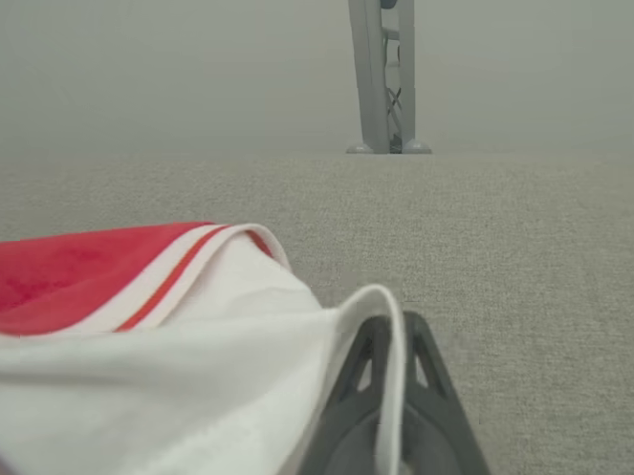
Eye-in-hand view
Operator: What's the z-distance of point (431, 138) from the camera? Reply in plain English.
Robot: Around 63.5 centimeters.
Operator: How far away from the viewer does the grey post sit? Reply in plain English.
Robot: Roughly 57.2 centimeters from the viewpoint.
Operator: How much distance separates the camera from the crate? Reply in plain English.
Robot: This photo doesn't show any crate.
Operator: Determine whether point (388, 174) or point (614, 441) is closer to the camera. Reply in plain English.
Robot: The nearer one is point (614, 441).
